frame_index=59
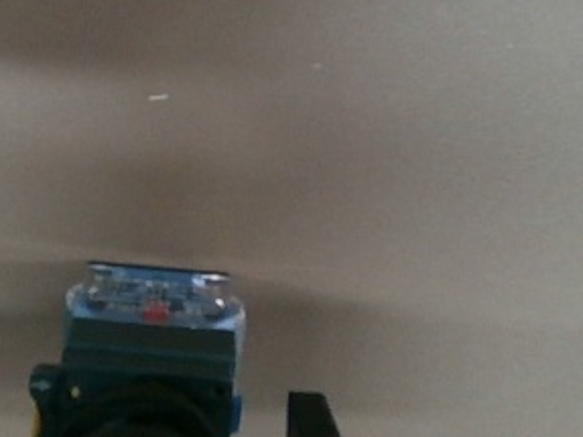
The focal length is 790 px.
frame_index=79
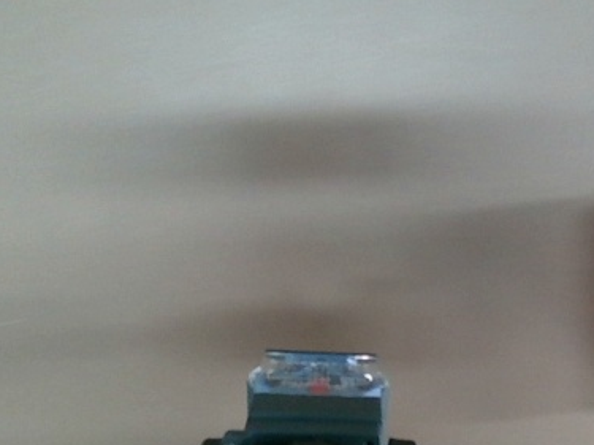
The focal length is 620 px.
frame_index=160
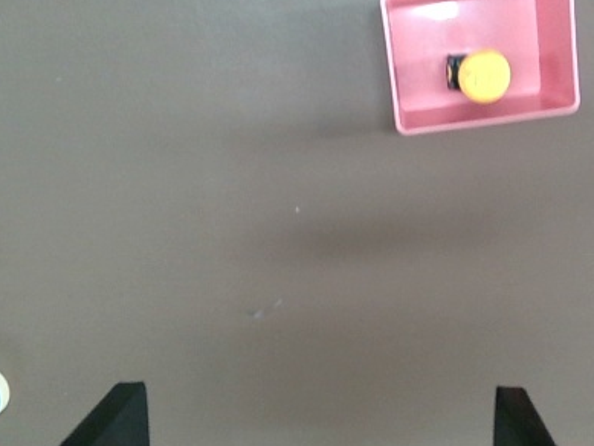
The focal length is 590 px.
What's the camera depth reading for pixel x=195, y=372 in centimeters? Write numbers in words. Sixty-one centimetres
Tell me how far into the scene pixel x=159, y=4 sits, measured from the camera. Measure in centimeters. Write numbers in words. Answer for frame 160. Fifty-one centimetres
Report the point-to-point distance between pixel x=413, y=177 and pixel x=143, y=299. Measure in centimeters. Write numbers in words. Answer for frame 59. Six centimetres
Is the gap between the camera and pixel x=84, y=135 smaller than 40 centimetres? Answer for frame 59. Yep
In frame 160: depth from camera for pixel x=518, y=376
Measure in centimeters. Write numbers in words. Fifty-eight centimetres
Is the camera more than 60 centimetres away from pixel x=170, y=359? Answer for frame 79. Nope
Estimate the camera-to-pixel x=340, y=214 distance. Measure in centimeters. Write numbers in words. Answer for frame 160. Fifty-five centimetres
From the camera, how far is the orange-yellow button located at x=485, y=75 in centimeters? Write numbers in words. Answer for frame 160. Forty-two centimetres
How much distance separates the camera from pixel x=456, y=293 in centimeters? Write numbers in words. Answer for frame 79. Twenty-nine centimetres
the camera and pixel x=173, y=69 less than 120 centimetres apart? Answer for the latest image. Yep
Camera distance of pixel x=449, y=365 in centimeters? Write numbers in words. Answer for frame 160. Fifty-eight centimetres
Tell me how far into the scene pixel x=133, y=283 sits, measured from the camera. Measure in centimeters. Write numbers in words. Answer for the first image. Seventeen centimetres
